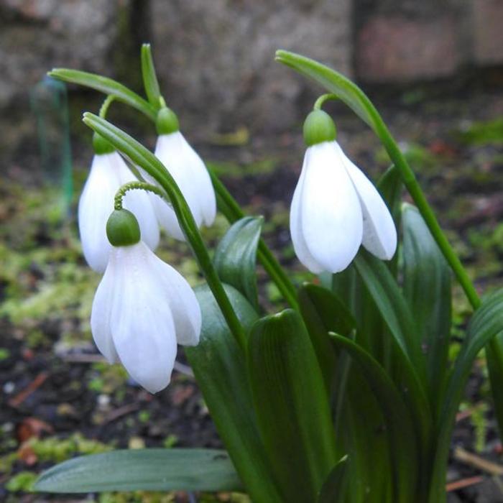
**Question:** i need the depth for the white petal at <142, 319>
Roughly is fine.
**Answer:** approx. 8 in

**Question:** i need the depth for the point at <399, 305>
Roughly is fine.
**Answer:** approx. 10 in

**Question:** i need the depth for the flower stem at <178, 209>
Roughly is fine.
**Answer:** approx. 9 in

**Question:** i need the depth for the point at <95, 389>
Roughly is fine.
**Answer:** approx. 15 in

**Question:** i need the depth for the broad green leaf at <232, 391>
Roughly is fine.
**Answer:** approx. 10 in

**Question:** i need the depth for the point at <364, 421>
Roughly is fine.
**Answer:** approx. 10 in

